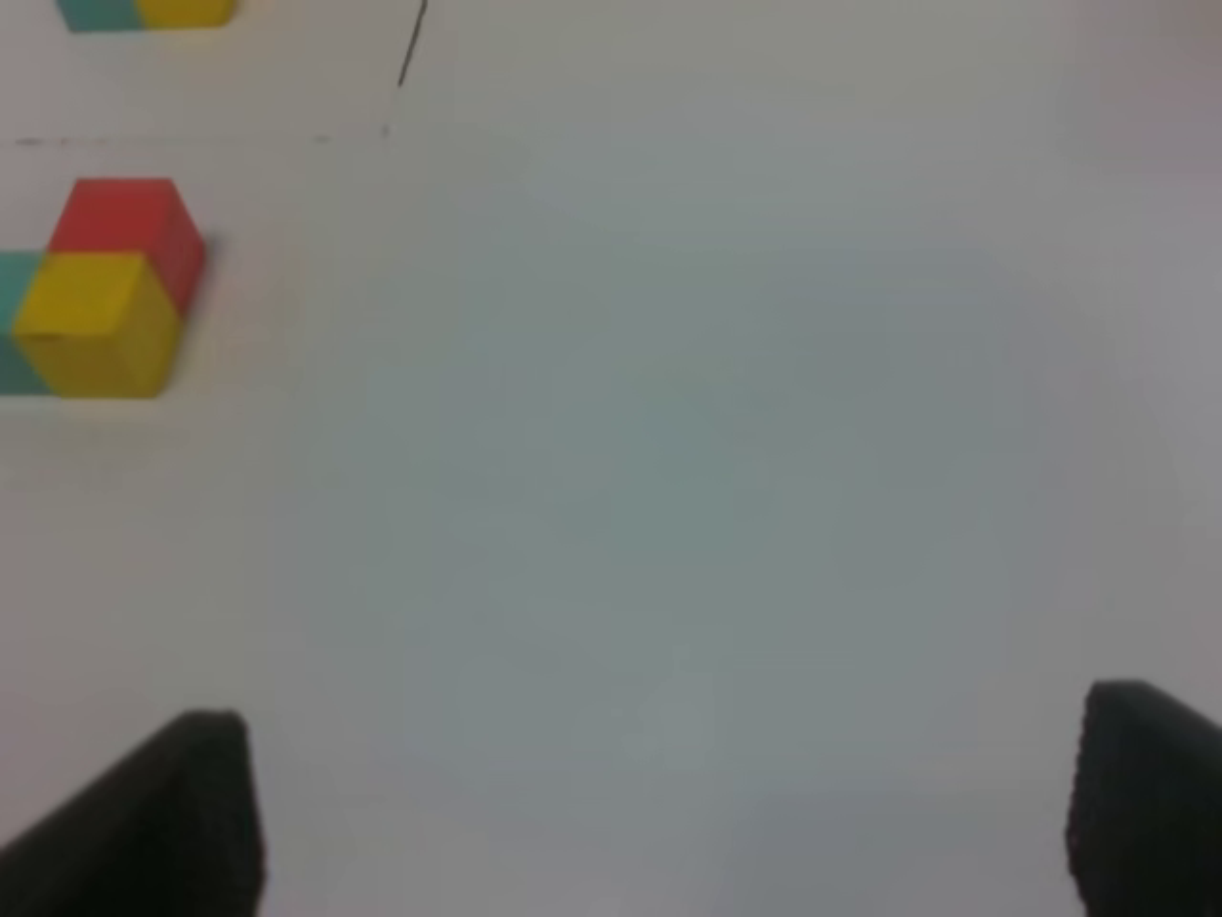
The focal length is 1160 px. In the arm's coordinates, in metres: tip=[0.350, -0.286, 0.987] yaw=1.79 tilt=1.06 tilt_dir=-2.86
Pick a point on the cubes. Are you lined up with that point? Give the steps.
Cubes: at (105, 306)
Where the gripper would land if lowered straight down: below the picture
Error right in the picture ≈ -0.198 m
Error up in the picture ≈ 0.262 m
Picture right, in the arm's axes = (cos(yaw), sin(yaw)) = (cos(1.79), sin(1.79)) = (-0.217, 0.976)
Picture up, in the arm's axes = (-sin(yaw), cos(yaw)) = (-0.976, -0.217)
Move = error right · picture right + error up · picture up = -0.198 · (-0.217, 0.976) + 0.262 · (-0.976, -0.217) = (-0.213, -0.250) m
Goal = tip + move = (0.350, -0.286) + (-0.213, -0.250) = (0.137, -0.536) m
Length of the move = √((-0.213)² + (-0.250)²) = 0.328 m
Lined up (within 0.02 m)? 0.328 ≥ 0.02, so no
